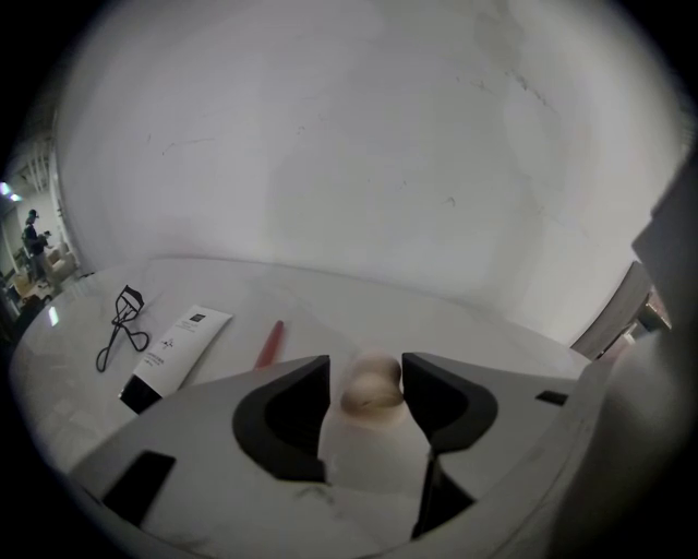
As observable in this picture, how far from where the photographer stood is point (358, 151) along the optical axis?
0.474 feet

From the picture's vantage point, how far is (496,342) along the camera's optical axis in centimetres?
16.6

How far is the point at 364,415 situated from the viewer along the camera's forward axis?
0.246ft

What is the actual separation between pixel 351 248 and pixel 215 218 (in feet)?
0.663

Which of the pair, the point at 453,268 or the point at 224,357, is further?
the point at 453,268

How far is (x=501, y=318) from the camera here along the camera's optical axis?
0.208m

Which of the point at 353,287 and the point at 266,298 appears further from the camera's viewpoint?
the point at 353,287

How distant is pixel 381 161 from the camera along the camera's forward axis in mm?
149

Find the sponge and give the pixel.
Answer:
(372, 388)

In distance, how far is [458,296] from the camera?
227 mm

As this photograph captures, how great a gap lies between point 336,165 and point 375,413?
210mm

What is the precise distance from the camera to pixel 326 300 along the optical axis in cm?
18.3

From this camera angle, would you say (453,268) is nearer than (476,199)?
No

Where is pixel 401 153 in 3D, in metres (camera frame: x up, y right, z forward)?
(0.126, 0.045, 0.142)

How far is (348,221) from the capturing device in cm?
18.5

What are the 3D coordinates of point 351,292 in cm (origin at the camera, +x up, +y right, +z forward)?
(-2.0, -0.7, 20.2)

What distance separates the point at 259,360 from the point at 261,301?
7.0 centimetres

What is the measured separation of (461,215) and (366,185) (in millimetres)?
117
